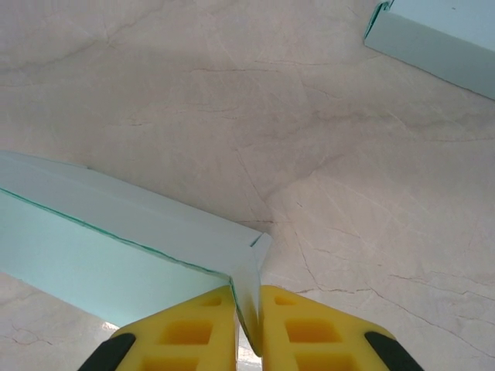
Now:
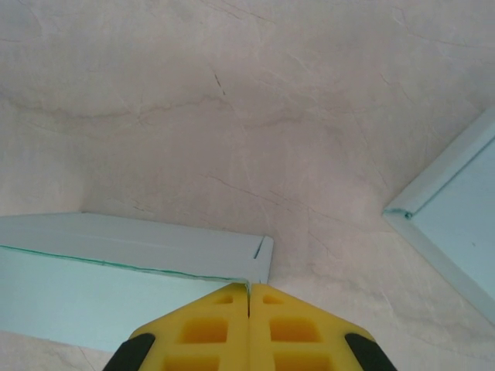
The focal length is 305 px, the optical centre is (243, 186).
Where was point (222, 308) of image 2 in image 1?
on the gripper
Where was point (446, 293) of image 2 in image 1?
[447, 91]
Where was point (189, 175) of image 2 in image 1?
[174, 75]
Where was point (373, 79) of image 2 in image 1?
out of view
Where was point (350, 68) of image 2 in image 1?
out of view
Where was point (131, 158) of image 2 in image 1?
[112, 81]
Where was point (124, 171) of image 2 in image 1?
[110, 95]
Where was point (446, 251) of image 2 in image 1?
[431, 23]
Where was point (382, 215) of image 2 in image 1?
[364, 43]
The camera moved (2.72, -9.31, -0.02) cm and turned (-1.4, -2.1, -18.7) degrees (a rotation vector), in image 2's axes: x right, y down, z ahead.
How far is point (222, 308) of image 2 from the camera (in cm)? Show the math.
Match in image 1: it moves with the camera, so can't triangulate
Depth by eye ≈ 7.4 cm
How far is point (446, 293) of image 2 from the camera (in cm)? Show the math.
Match in image 1: (447, 91)
Lens distortion: small
Without the rotation = (447, 91) rotated by (1.4, 2.1, 18.7) degrees = (486, 155)
Parallax in y = 155 - 293 = -138 px
Pixels from centre = 155 - 186 = -31 px
Depth = (focal length · move down - pixels from centre · move ahead) / parallax = (305 · (-9.31) - (-31) · (-0.02)) / (-138) = (-2839.55 - 0.62) / (-138) = -2840.17 / (-138) = 20.6 cm
